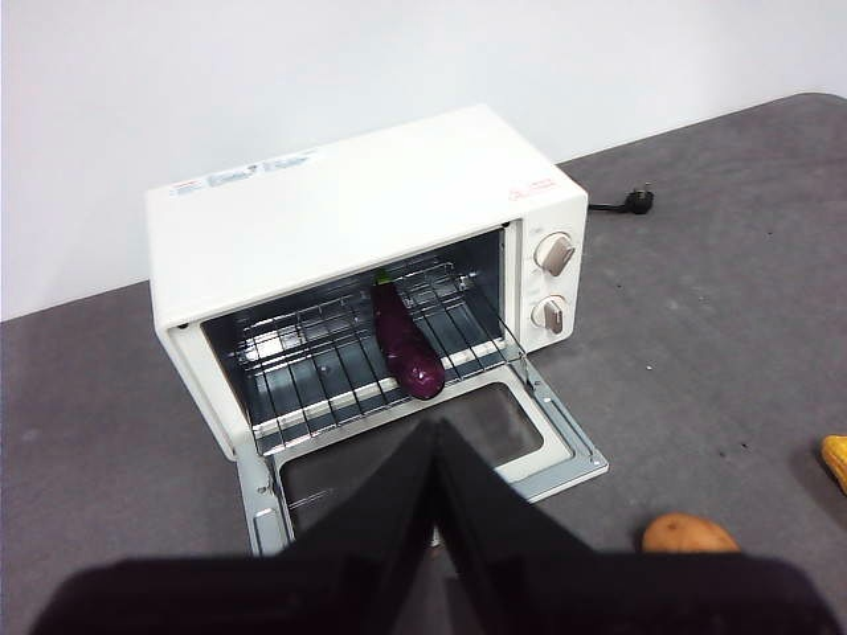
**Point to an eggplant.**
x=406, y=347

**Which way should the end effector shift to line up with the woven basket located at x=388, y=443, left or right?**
can't see any woven basket

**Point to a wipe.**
not in the image

